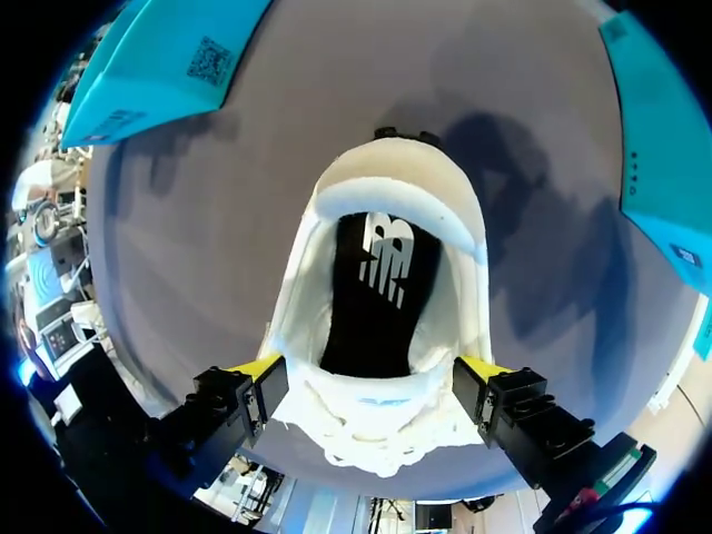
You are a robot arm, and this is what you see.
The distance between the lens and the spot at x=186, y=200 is 18 cm.
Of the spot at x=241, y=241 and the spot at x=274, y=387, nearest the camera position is the spot at x=274, y=387.
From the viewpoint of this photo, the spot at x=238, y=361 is 24 cm away.
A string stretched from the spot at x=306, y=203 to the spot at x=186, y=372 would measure 36 cm.
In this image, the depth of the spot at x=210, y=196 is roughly 18 cm.
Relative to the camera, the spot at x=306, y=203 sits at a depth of 17 cm.
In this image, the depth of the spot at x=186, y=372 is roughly 28 cm.
